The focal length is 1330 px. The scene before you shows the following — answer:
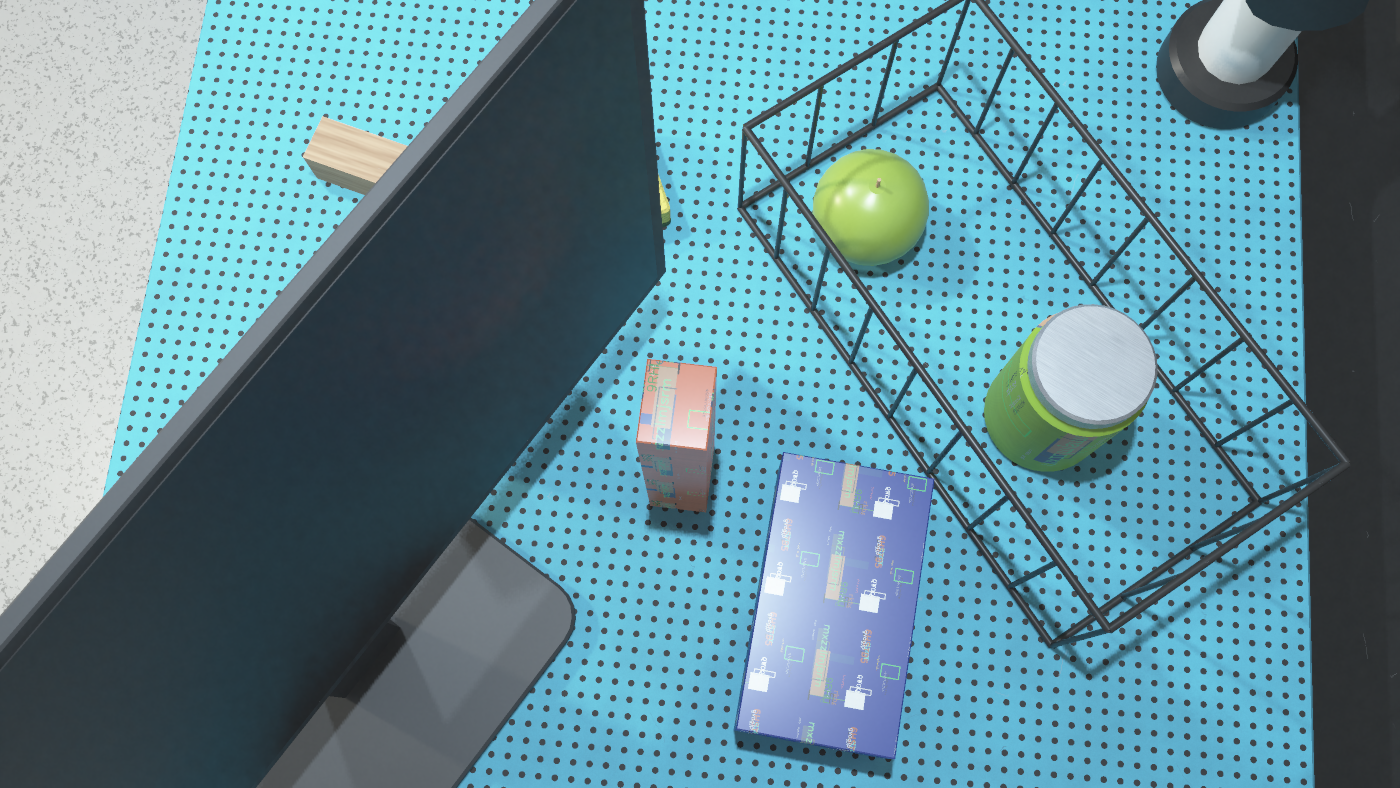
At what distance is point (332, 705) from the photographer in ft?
2.764

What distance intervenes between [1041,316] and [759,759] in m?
0.355

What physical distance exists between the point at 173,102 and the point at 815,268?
1.253 metres

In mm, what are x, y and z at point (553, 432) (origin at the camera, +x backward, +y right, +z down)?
(-898, -99, 26)

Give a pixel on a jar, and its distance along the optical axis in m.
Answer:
(1070, 387), 0.770 m

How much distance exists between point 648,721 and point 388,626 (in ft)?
0.573

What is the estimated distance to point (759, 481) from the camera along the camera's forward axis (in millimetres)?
889

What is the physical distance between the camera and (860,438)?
2.939 feet

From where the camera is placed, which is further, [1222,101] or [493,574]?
[1222,101]

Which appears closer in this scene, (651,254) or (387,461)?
(387,461)

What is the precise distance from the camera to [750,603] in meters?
0.868

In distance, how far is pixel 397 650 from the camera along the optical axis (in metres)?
0.851

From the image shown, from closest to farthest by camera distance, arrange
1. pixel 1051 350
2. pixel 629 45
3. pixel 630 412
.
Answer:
pixel 629 45, pixel 1051 350, pixel 630 412

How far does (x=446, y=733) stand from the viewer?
2.749 ft

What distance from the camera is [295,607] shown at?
620 millimetres

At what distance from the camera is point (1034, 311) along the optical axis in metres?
0.918

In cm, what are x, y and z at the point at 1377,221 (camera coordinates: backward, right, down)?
(-101.5, 51.7, -13.2)

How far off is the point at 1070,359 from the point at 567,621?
353mm
